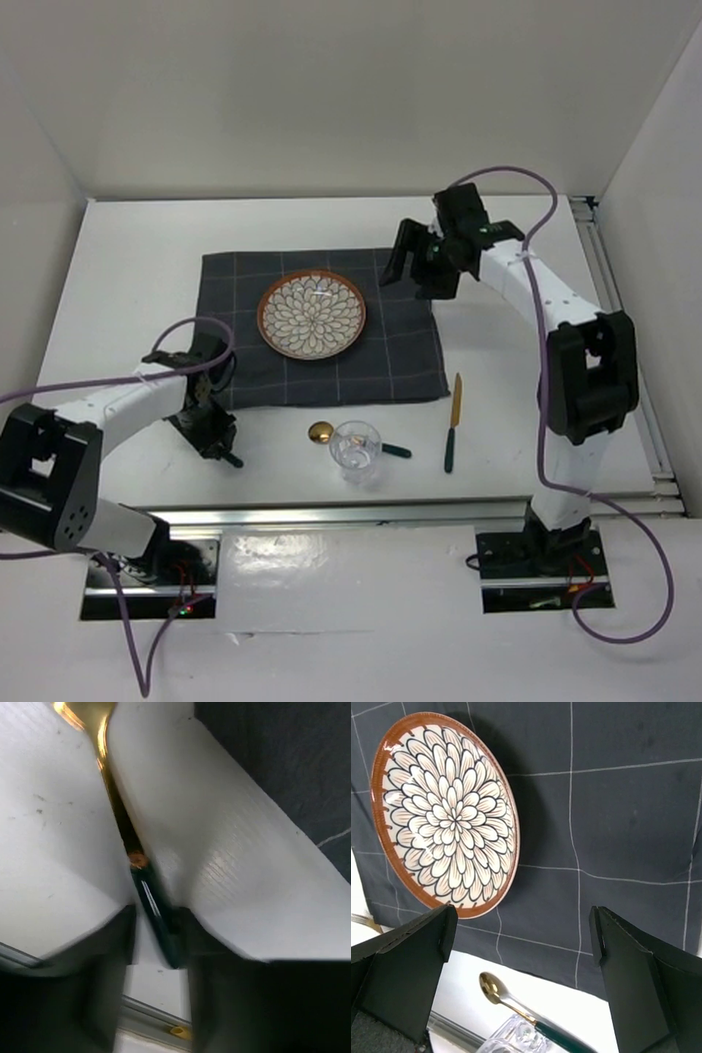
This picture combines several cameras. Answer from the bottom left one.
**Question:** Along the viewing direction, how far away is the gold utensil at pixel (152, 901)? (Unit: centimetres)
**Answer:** It's about 14.0 cm away.

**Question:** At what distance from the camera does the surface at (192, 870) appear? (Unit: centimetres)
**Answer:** I'd estimate 13.0 cm.

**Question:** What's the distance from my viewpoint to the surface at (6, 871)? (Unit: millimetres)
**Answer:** The depth is 129 mm.

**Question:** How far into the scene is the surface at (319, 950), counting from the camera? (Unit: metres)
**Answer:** Depth: 0.175 m.

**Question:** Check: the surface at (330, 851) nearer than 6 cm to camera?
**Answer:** No

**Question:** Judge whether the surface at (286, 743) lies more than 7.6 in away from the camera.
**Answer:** No

